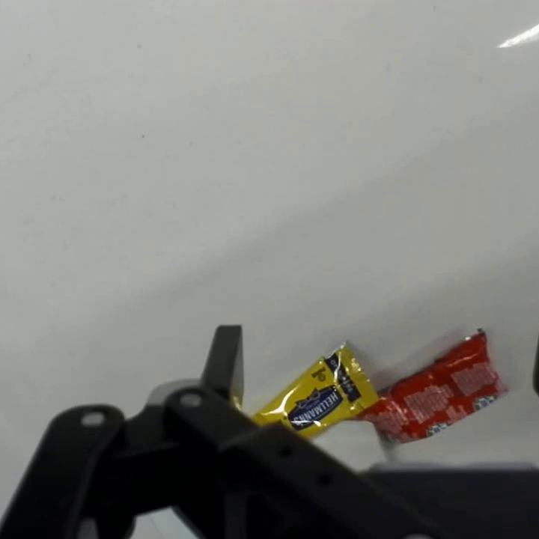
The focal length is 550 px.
how long is the thing, the red sachet
Answer:
5.7 cm
Compute the depth of the yellow packet in camera coordinates.
Answer:
24.1 cm
Width of the red sachet please.
Answer:
2.7 cm
Estimate how far the red sachet near (x=438, y=395) lies from the yellow packet near (x=328, y=395) in the physical scene.
Answer:
4.8 cm
How far does the camera sit from the red sachet?
Answer:
23.9 cm
